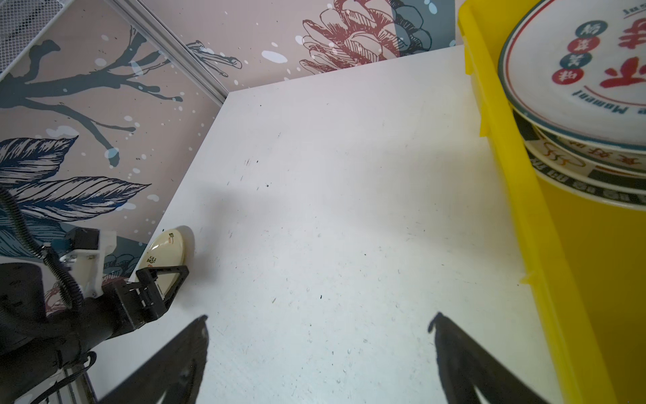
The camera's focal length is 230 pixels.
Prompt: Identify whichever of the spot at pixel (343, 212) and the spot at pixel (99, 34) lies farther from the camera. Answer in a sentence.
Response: Between the spot at pixel (343, 212) and the spot at pixel (99, 34), the more distant from the lens is the spot at pixel (99, 34).

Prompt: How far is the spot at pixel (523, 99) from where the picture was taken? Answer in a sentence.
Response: The distance between the lens and the spot at pixel (523, 99) is 183 millimeters.

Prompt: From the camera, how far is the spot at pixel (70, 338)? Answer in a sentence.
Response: The camera is separated from the spot at pixel (70, 338) by 253 millimeters.

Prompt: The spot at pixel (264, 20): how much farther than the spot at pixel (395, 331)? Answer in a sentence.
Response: The range offset of the spot at pixel (264, 20) beyond the spot at pixel (395, 331) is 217 millimeters.

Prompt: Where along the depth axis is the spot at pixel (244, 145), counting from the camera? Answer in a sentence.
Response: Relative to the camera, the spot at pixel (244, 145) sits at a depth of 518 millimeters.

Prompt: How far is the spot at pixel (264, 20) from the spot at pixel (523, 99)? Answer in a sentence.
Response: The distance from the spot at pixel (264, 20) to the spot at pixel (523, 99) is 466 millimeters.

